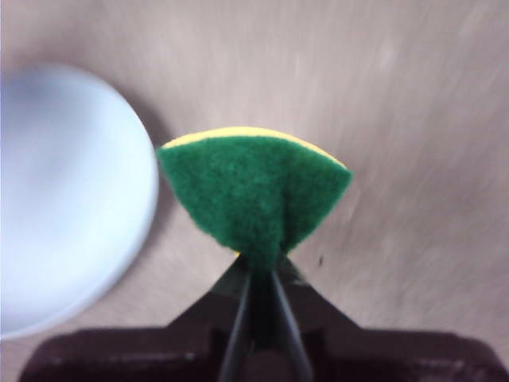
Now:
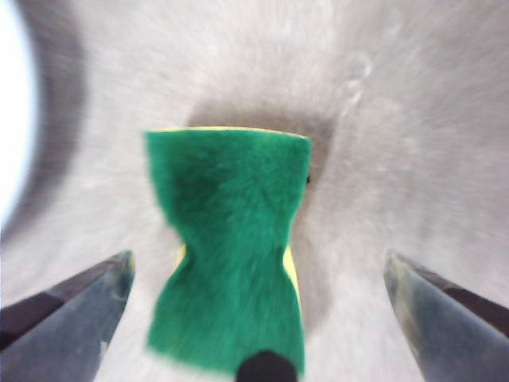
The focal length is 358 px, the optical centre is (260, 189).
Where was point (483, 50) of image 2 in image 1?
[421, 187]
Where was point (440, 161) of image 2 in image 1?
[400, 252]
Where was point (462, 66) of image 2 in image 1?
[409, 195]
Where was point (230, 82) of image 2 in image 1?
hidden
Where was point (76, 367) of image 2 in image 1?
on the gripper
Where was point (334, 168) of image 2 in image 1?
[333, 253]
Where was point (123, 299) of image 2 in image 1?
on the gripper
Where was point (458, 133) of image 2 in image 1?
[410, 235]
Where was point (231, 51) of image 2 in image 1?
hidden
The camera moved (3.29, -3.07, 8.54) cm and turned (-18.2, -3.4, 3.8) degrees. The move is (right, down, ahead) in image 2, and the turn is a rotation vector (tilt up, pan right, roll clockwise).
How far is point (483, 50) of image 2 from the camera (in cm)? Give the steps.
Same point in image 1: (421, 187)
Lens distortion: small
With the camera's turn undone = (421, 187) rotated by (18.2, 3.4, -3.8) degrees = (454, 54)
Disparity in x = 454 - 483 = -29 px
Pixels from centre = 454 - 260 = 194 px
Depth = (focal length * move right - pixels from centre * move ahead) / disparity = (358 * 3.29 - 194 * 8.54) / (-29) = (1177.82 - 1656.76) / (-29) = -478.94 / (-29) = 16.5 cm
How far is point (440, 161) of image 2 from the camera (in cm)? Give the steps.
Same point in image 1: (400, 252)
Lens distortion: small
With the camera's turn undone = (400, 252) rotated by (18.2, 3.4, -3.8) degrees = (425, 127)
Disparity in y = 127 - 161 = -34 px
Pixels from centre = 127 - 189 = -62 px
Depth = (focal length * move down - pixels from centre * move ahead) / disparity = (358 * (-3.07) - (-62) * 8.54) / (-34) = (-1099.06 - (-529.48)) / (-34) = -569.58 / (-34) = 16.8 cm
